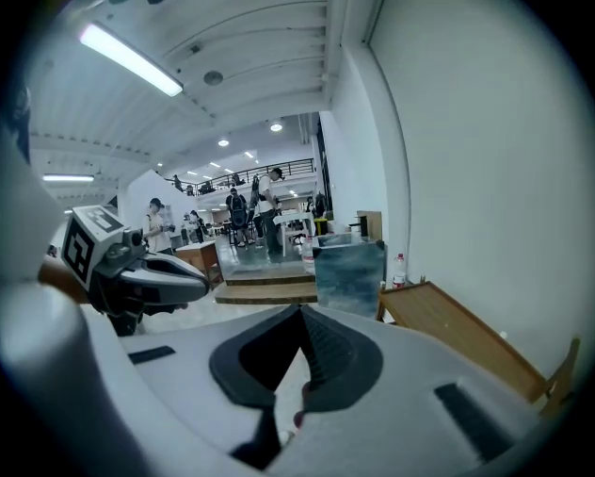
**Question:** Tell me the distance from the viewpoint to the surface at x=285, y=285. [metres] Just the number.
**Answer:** 2.0

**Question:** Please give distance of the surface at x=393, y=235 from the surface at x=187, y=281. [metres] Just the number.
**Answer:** 1.1

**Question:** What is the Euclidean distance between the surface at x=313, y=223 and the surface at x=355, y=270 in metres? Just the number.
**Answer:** 1.6

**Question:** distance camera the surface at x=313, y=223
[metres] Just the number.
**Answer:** 2.5

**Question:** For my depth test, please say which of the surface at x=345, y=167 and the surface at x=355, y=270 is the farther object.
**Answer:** surface at x=345, y=167

